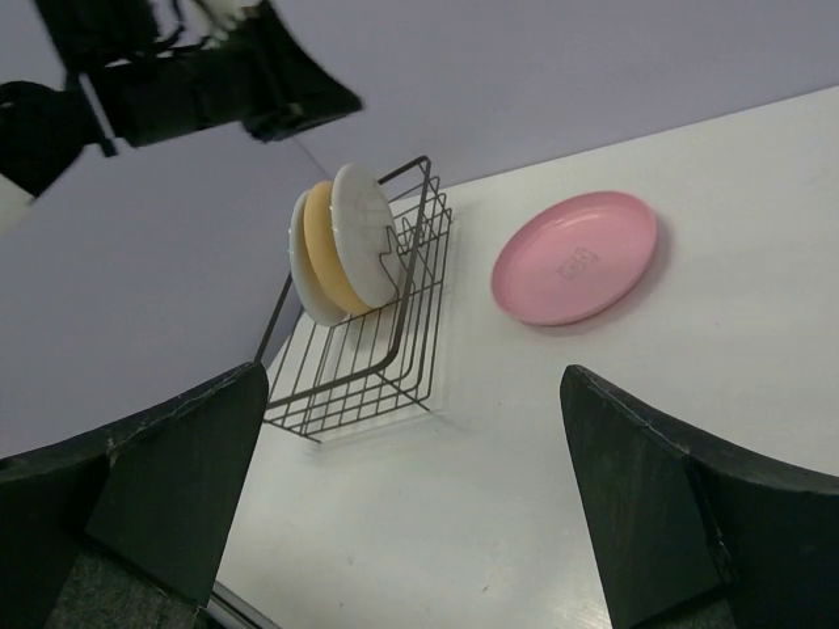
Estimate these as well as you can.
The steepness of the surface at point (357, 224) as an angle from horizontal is 81 degrees.
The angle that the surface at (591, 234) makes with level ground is 3 degrees.
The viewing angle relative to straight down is 56 degrees.
